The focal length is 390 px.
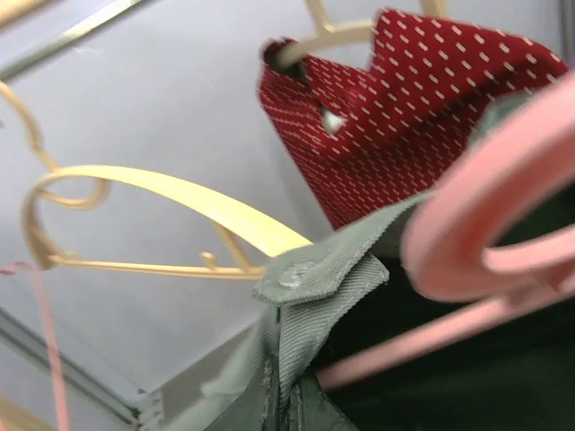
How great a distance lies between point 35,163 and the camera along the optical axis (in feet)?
1.975

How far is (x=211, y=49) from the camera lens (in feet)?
1.955

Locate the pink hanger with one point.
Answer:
[534,171]

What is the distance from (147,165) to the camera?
26.18 inches

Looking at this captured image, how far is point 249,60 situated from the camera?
0.625 meters

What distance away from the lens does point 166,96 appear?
61.2cm

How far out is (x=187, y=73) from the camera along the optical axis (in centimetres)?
60.3
